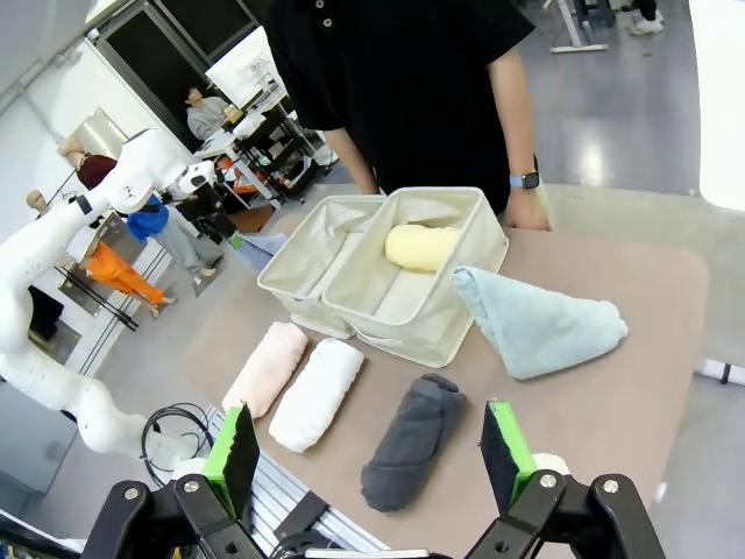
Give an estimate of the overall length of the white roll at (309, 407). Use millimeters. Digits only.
209
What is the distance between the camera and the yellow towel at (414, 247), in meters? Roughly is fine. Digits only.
0.77
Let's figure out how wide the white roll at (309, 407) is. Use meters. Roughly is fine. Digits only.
0.09
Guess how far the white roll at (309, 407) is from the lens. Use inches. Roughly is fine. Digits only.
27
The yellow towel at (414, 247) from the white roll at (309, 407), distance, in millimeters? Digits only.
340
